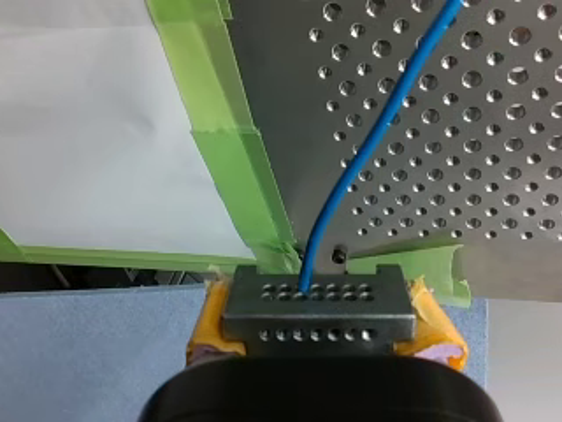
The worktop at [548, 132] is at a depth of 10 in.
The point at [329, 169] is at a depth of 13 in.
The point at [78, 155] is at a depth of 15 in.
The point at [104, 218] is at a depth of 17 in.
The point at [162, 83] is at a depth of 12 in.
